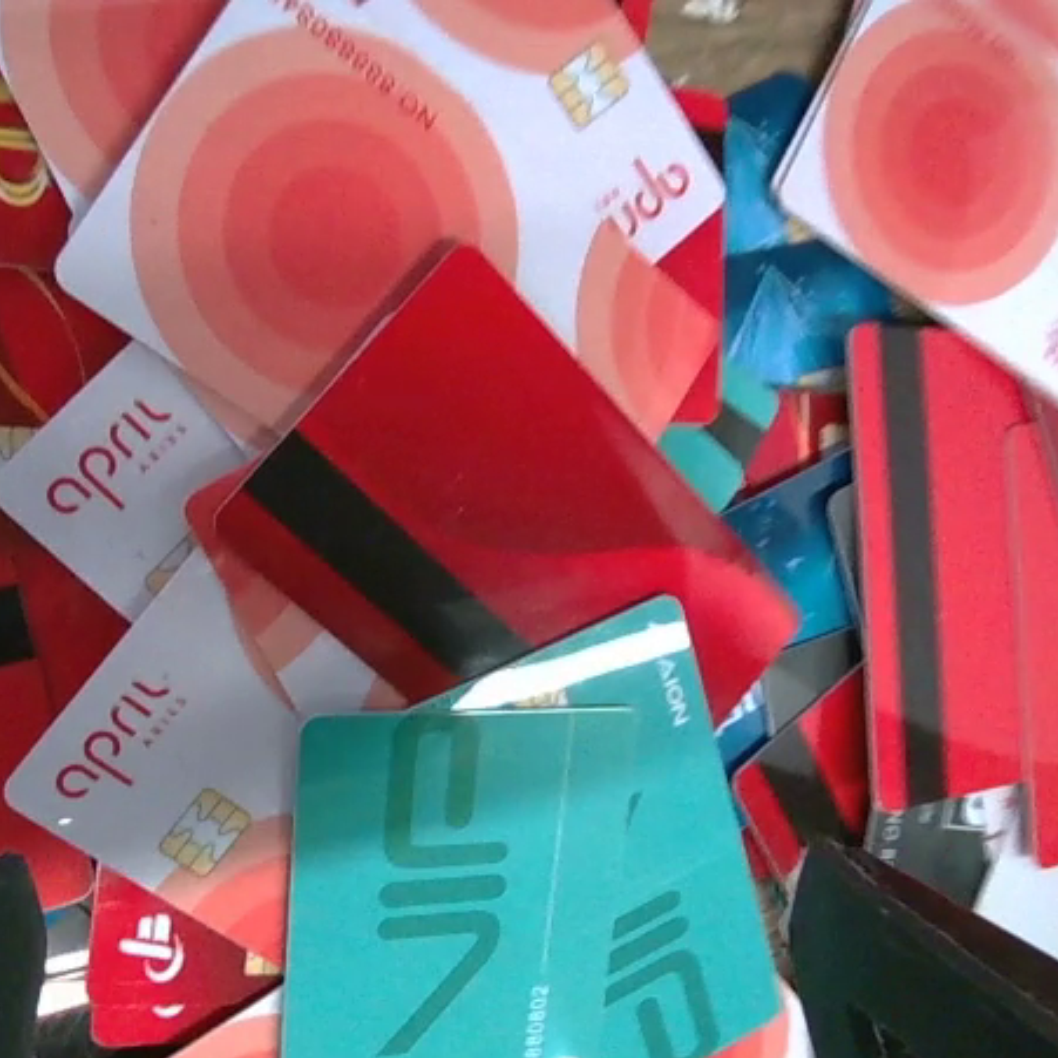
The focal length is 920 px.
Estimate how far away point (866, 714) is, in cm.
16.7
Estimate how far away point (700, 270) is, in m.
0.15
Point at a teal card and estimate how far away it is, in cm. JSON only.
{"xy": [458, 838], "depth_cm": 13.9}
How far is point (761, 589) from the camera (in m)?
0.15
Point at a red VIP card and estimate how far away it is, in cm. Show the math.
Position in the image: (453, 517)
Edges: (396, 686), (636, 431)
Size in pixels = sqrt((636 - 396)**2 + (686 - 431)**2) = 350 px
True size ~ 5.3 cm
Depth = focal length * true size / size in pixels = 920 * 5.3 / 350 = 13.9 cm
